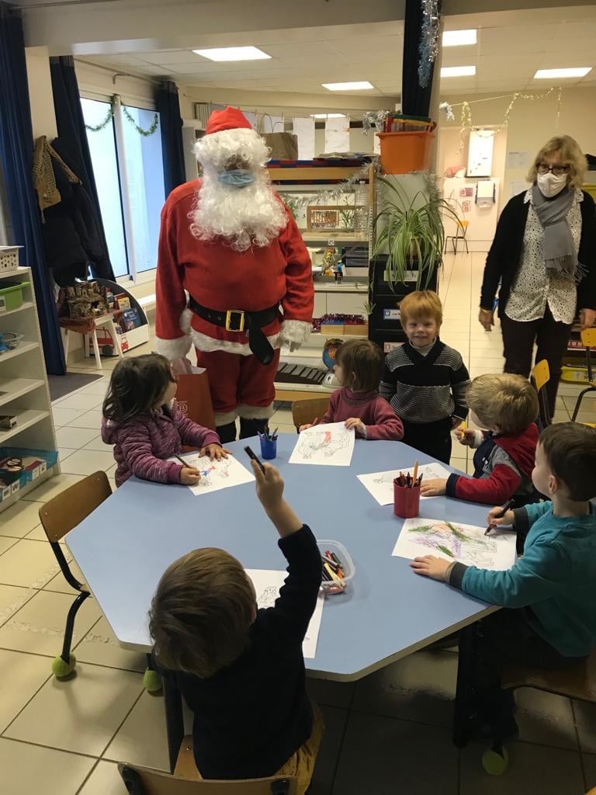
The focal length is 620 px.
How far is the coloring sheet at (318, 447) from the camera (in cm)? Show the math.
Edge pixels: (293, 447), (354, 447)
Real size ~ 21.1 cm
Apparent size = 354 - 293 = 61 px
Distance = focal length * real size / apparent size = 620 * 21.1 / 61 = 214.5 cm
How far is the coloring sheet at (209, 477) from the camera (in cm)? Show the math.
Edge pixels: (168, 461), (253, 480)
Real size ~ 28.0 cm
Apparent size = sqrt((253 - 168)**2 + (480 - 461)**2) = 87 px
Distance = focal length * real size / apparent size = 620 * 28.0 / 87 = 199.5 cm
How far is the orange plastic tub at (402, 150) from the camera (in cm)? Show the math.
Edge pixels: (379, 146), (432, 146)
Real size ~ 29.6 cm
Apparent size = 432 - 379 = 53 px
Distance = focal length * real size / apparent size = 620 * 29.6 / 53 = 346.3 cm
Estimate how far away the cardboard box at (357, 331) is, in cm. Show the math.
Edge pixels: (343, 330), (367, 330)
Real size ~ 15.7 cm
Apparent size = 367 - 343 = 24 px
Distance = focal length * real size / apparent size = 620 * 15.7 / 24 = 405.6 cm
